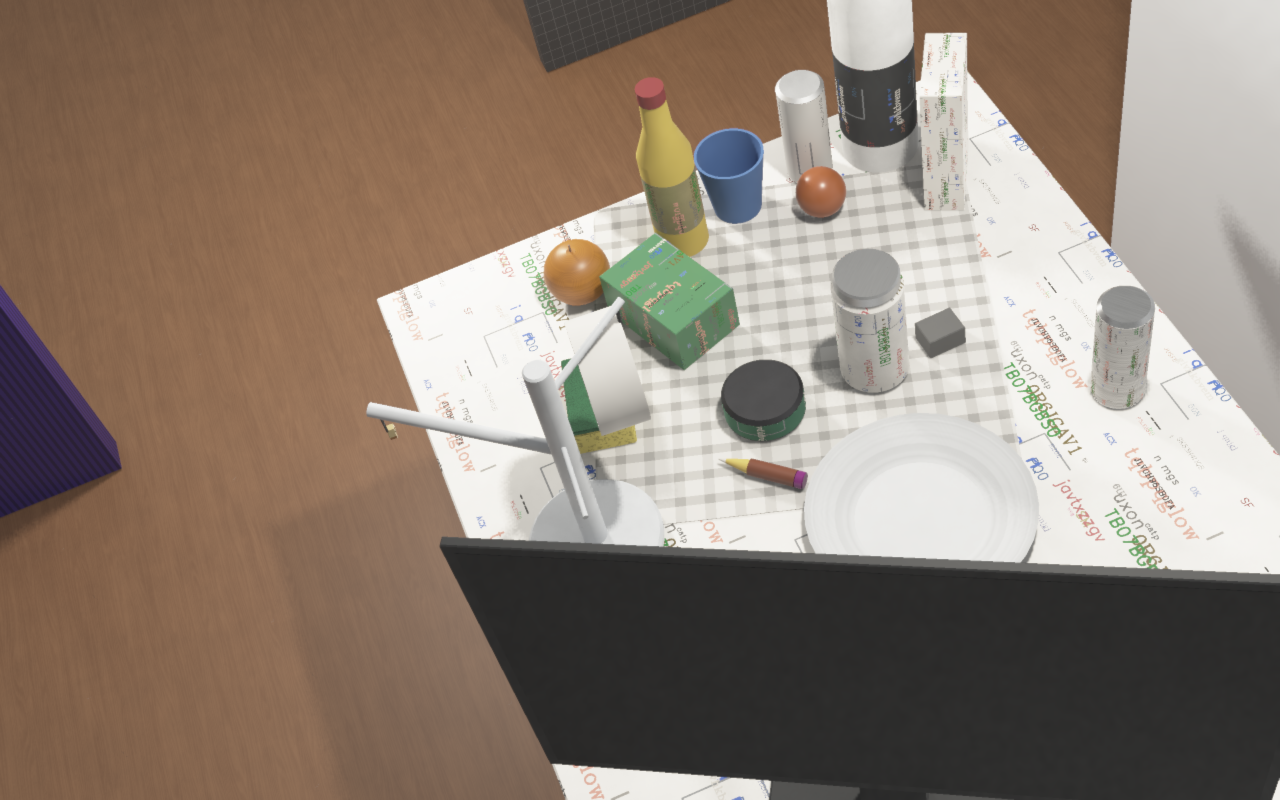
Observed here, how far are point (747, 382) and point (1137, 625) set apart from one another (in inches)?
26.22

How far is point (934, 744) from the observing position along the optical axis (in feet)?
4.108

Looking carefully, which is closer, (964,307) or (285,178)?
(964,307)

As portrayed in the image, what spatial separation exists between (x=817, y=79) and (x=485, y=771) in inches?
41.45

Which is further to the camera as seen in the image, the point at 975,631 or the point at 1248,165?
the point at 1248,165

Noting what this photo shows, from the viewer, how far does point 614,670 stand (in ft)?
4.049

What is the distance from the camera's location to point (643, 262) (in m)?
1.757

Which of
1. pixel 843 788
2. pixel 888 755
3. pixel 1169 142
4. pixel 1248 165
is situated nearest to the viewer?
pixel 888 755

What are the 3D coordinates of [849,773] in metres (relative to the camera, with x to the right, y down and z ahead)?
(0.170, 0.303, 1.321)

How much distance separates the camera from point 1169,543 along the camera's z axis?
1518 mm

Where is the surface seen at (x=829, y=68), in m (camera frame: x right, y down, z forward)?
(0.343, -0.600, 2.949)

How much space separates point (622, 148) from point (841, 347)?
135.6 centimetres

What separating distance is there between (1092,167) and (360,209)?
1276 millimetres

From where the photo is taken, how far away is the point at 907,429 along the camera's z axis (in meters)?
1.623

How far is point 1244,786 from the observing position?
122.8cm

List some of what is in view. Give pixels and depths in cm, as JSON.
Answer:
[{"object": "marker", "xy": [769, 471], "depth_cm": 162.2}]

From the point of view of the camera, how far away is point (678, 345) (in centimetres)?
170.3

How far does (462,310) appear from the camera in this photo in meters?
1.846
